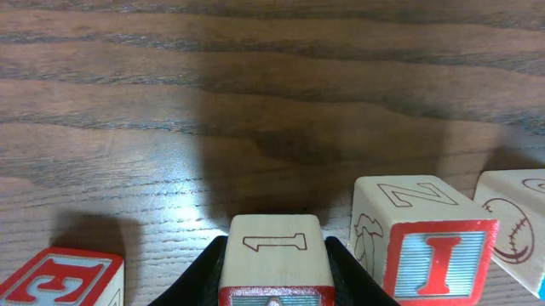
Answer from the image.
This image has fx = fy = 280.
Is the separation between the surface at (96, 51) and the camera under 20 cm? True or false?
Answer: true
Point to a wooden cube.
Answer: (274, 245)
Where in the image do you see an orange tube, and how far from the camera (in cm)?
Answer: This photo doesn't show any orange tube.
